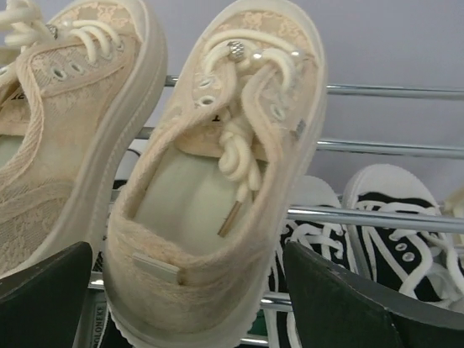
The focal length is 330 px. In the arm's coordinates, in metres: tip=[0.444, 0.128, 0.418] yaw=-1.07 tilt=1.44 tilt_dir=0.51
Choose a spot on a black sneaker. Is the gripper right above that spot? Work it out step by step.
Black sneaker: pixel (416, 264)
Spot straight below the gripper: (186, 249)
Error right in the picture: about 0.174 m
Error up in the picture: about 0.035 m (measured in the arm's xy plane; from this camera angle, the point appears below the landing spot)
Picture right, in the arm's axes = (cos(yaw), sin(yaw)) = (cos(-1.07), sin(-1.07)) = (0.480, -0.877)
Picture up, in the arm's axes = (-sin(yaw), cos(yaw)) = (0.877, 0.480)
Move = error right * picture right + error up * picture up = 0.174 * (0.480, -0.877) + 0.035 * (0.877, 0.480) = (0.114, -0.136) m
Goal = tip + move = (0.444, 0.128) + (0.114, -0.136) = (0.558, -0.008) m
Distance to move = sqrt(0.114^2 + (-0.136)^2) = 0.177 m
Lined up (within 0.02 m)? 0.177 >= 0.02, so no
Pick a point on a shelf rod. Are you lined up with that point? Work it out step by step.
Shelf rod: pixel (392, 92)
Spot straight below the gripper: (186, 249)
Error right in the picture: about 0.156 m
Error up in the picture: about 0.147 m
Picture right, in the arm's axes = (cos(yaw), sin(yaw)) = (cos(-1.07), sin(-1.07)) = (0.480, -0.877)
Picture up, in the arm's axes = (-sin(yaw), cos(yaw)) = (0.877, 0.480)
Move = error right * picture right + error up * picture up = 0.156 * (0.480, -0.877) + 0.147 * (0.877, 0.480) = (0.204, -0.066) m
Goal = tip + move = (0.444, 0.128) + (0.204, -0.066) = (0.648, 0.062) m
Distance to move = sqrt(0.204^2 + (-0.066)^2) = 0.214 m
Lined up (within 0.02 m)? 0.214 >= 0.02, so no
